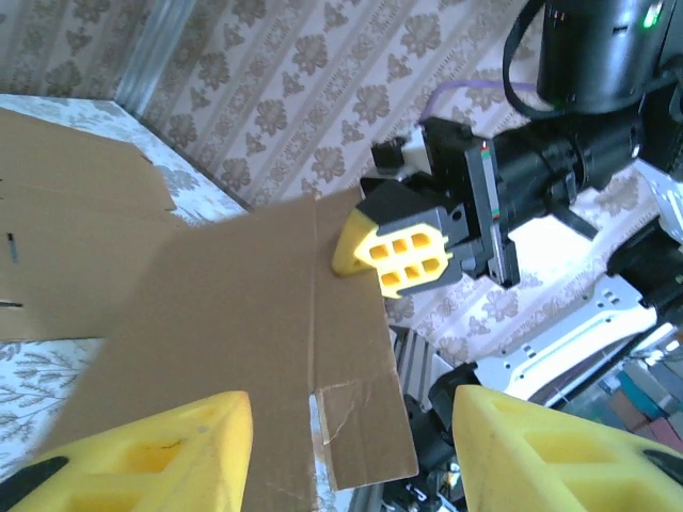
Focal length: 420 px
[request] The cardboard at (240,306): left or right of the hand?
[reply] Left
[request] Distance the end effector must still advance to draw level with the cardboard at (240,306) in metres?
[reply] 0.137 m
